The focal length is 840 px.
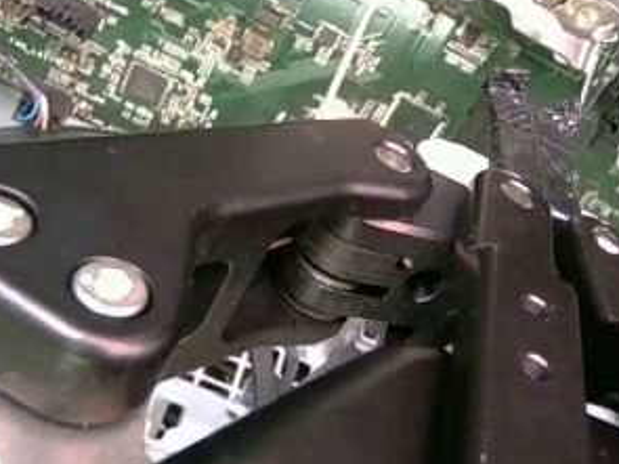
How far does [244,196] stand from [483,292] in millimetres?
28

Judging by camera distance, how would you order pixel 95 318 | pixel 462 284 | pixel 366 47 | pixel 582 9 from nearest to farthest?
pixel 95 318 → pixel 462 284 → pixel 582 9 → pixel 366 47

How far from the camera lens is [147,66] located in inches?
9.92

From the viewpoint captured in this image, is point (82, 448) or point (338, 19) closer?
point (82, 448)

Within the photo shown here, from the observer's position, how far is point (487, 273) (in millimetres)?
95

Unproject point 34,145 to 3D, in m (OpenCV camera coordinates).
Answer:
(-0.026, -0.009, 0.086)

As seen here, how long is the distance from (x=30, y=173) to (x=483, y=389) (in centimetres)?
4.6

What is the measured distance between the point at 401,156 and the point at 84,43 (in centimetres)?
15.9

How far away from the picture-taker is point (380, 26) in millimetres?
232

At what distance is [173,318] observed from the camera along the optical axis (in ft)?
0.248

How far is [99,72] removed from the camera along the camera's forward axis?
0.256 metres

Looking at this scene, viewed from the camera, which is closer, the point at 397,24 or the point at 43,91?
the point at 397,24

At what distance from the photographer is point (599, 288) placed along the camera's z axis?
11.0 cm

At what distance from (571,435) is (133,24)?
20.1 cm

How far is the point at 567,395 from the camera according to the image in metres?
0.079

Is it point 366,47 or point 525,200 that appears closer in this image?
point 525,200

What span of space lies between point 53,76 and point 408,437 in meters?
0.211

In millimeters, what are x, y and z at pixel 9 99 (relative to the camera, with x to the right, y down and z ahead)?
(-93, -42, 278)

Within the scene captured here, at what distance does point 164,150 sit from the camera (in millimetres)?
95

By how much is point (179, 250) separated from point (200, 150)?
0.020m

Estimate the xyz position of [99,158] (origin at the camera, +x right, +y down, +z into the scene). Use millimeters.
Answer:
(-21, -8, 89)

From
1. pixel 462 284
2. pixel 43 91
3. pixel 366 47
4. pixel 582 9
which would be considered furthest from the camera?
pixel 43 91

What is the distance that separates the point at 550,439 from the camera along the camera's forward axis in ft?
0.237
